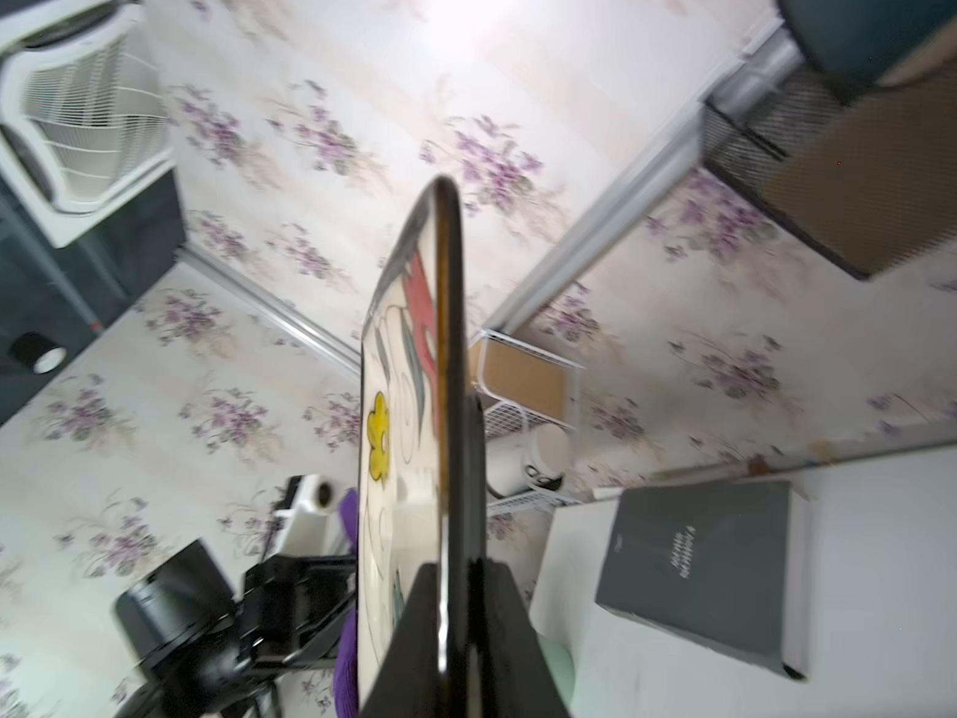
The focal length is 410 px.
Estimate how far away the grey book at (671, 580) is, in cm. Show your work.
Actual span ≈ 26.6 cm
Edges: (599, 580), (805, 580)
Span in the image = 805 − 599 = 206 px
Distance = focal length × actual span / span in the image = 410 × 26.6 / 206 = 52.9 cm
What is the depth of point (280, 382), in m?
0.832
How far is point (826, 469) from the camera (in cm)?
47.8
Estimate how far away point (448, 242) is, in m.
0.091
